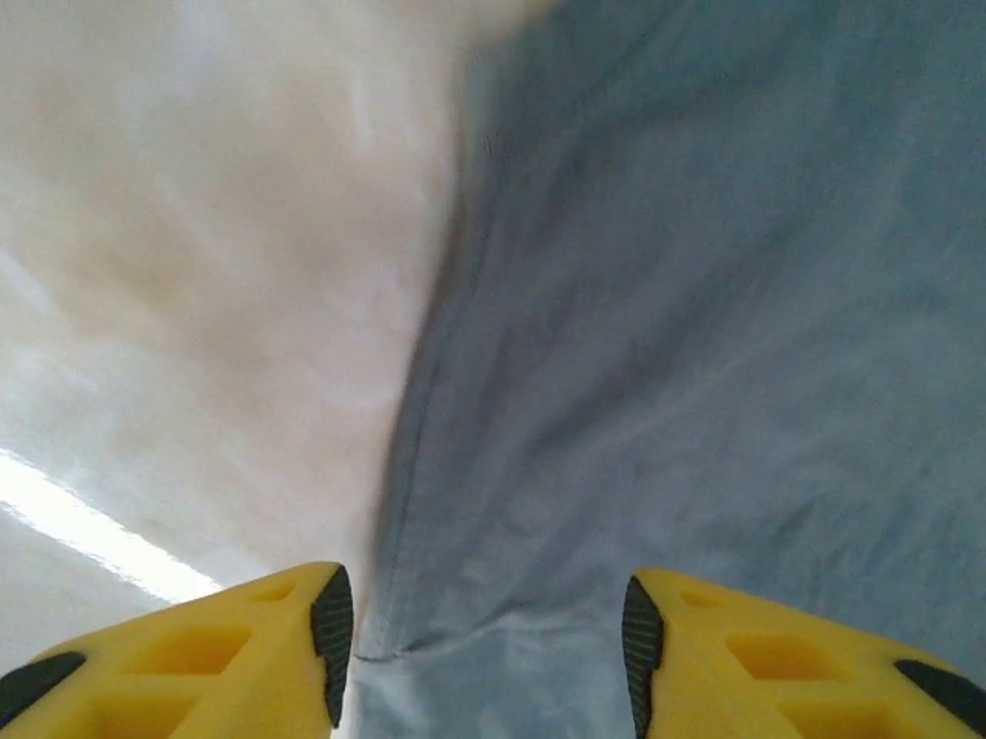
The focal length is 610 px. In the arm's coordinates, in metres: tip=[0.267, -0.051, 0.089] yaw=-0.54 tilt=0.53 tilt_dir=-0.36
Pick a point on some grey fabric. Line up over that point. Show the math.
Grey fabric: pixel (694, 308)
Where the gripper would land: (335, 411)
Error right in the image ≈ 0.124 m
Error up in the image ≈ 0.013 m
Image right, in the arm's axes = (cos(yaw), sin(yaw)) = (cos(-0.54), sin(-0.54)) = (0.858, -0.514)
Image up, in the arm's axes = (-sin(yaw), cos(yaw)) = (0.514, 0.858)
Move = error right * image right + error up * image up = 0.124 * (0.858, -0.514) + 0.013 * (0.514, 0.858) = (0.113, -0.053) m
New position = tip + move = (0.267, -0.051) + (0.113, -0.053) = (0.380, -0.104) m
Length of the move = sqrt(0.113^2 + (-0.053)^2) = 0.125 m
Lined up to begin with (within 0.02 m)? 0.125 >= 0.02, so no
